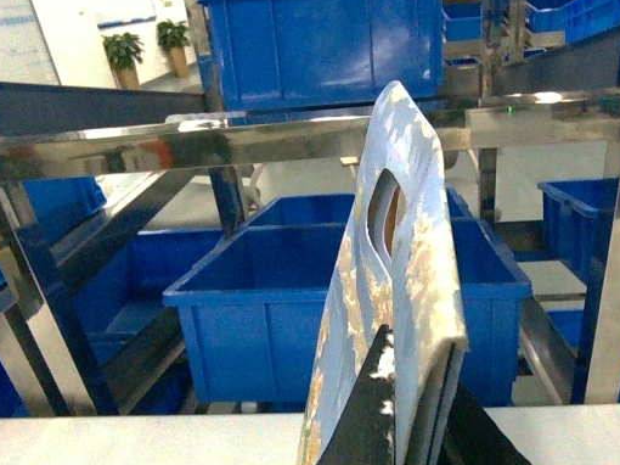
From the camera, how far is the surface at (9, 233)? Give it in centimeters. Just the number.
55.9
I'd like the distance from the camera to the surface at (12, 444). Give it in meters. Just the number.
0.619
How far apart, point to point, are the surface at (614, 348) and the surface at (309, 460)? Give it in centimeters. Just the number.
45.0
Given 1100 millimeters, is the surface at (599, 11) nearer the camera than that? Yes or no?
yes
